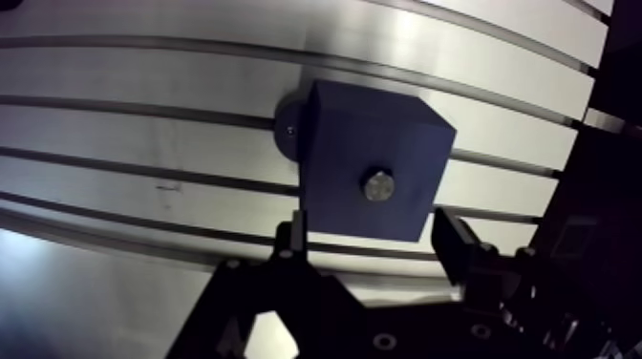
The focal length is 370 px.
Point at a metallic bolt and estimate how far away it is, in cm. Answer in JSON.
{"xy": [375, 184], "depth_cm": 19.4}
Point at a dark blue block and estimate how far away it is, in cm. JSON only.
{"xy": [334, 143], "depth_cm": 18.8}
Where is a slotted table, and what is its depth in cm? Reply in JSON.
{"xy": [143, 143], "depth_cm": 25.7}
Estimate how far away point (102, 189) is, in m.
0.274
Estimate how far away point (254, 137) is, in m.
0.258
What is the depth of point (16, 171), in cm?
26.2
